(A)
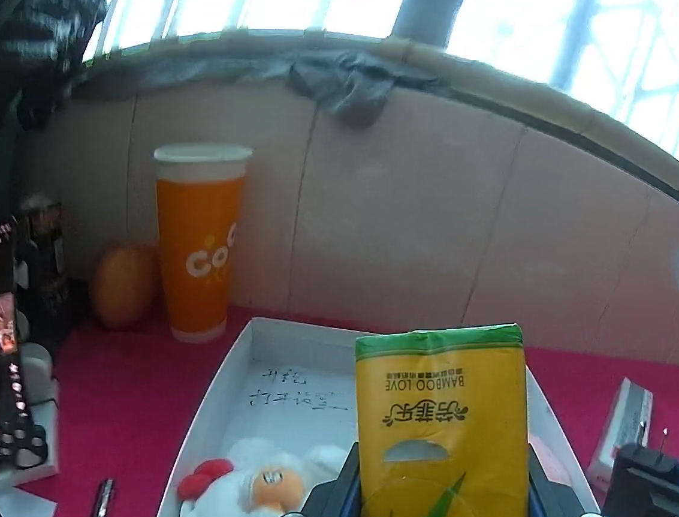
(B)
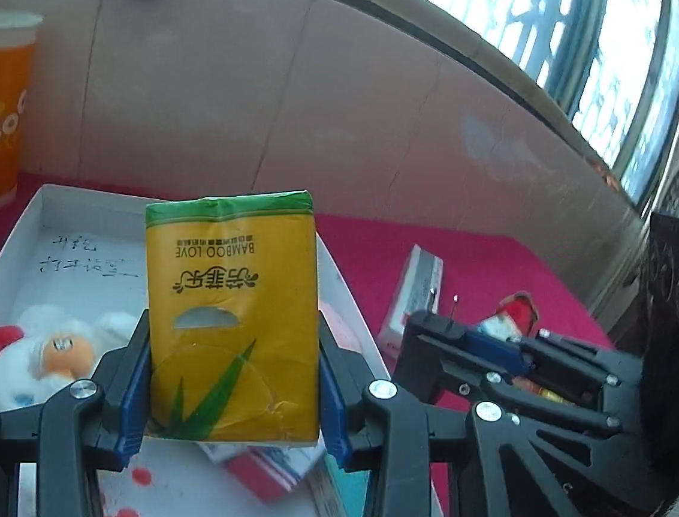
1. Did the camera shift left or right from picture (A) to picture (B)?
right
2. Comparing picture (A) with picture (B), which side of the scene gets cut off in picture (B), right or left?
left
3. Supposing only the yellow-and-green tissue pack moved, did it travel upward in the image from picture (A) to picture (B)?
yes
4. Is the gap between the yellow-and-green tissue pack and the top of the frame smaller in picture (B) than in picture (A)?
yes
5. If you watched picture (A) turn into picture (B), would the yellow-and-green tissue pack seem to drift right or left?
left
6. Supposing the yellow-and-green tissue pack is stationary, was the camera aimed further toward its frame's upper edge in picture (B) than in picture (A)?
no
